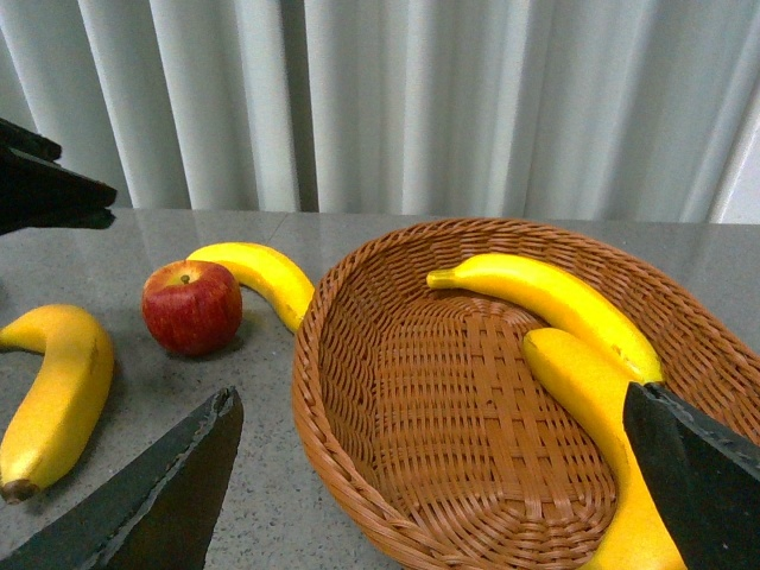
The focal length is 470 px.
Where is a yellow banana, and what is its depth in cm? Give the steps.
Position in the image: (550, 291)
Edges: (462, 263), (652, 348)
Size in the image = √((652 − 462)² + (348 − 263)²) = 208 px
Physical size ≈ 16.2 cm
Depth = focal length × physical size ÷ size in the image = 470 × 16.2 ÷ 208 = 36.6 cm
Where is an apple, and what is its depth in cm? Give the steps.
Position in the image: (191, 297)
Edges: (141, 308), (241, 308)
Size in the image = 241 − 141 = 100 px
Physical size ≈ 7.1 cm
Depth = focal length × physical size ÷ size in the image = 470 × 7.1 ÷ 100 = 33.4 cm
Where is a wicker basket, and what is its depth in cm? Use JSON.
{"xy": [434, 438], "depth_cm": 28.5}
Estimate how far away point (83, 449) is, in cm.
28.5
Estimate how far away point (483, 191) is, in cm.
65.6
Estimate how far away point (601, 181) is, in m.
0.632
